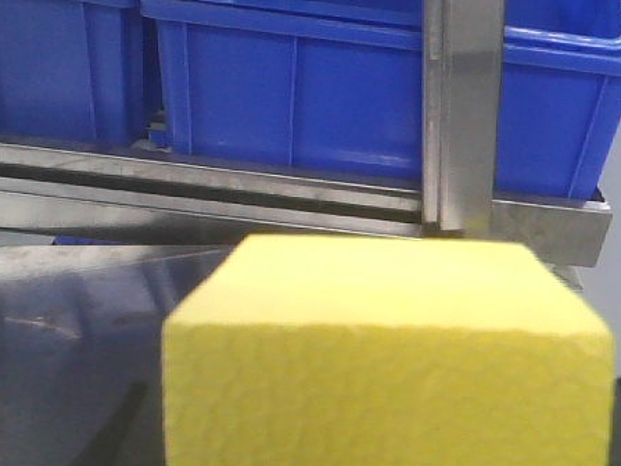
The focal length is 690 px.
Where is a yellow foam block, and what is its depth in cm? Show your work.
Pixel: (388, 408)
Opposite edges: (165, 414), (608, 417)
Span in pixels = √((608 - 165)² + (417 - 414)²) = 443 px
Physical span ≈ 5.2 cm
Distance from the camera = focal length × physical span / span in pixels = 690 × 5.2 / 443 = 8.1 cm
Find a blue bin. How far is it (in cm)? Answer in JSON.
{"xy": [49, 56], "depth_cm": 66.4}
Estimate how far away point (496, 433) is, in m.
0.081
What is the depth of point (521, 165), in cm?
68.9
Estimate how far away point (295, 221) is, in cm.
66.1
